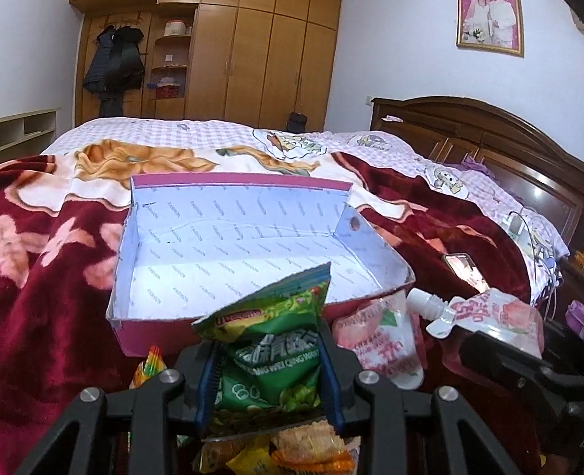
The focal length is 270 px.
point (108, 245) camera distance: 27.1cm
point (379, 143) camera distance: 148.3cm
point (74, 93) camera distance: 210.6cm
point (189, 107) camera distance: 243.5cm
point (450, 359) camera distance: 11.5cm
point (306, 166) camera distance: 82.2cm
